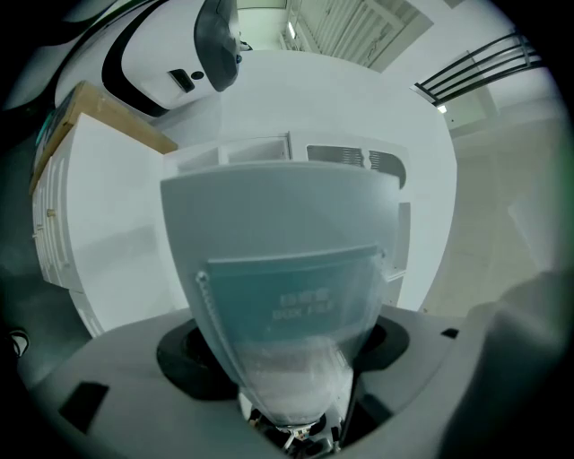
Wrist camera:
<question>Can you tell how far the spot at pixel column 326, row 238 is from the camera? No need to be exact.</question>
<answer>2 in</answer>
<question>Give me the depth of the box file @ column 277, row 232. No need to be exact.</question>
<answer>2 in</answer>
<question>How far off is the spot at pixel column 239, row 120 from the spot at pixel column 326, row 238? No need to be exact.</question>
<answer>36 in</answer>
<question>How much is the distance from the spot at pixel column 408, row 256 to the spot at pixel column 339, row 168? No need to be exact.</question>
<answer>36 in</answer>
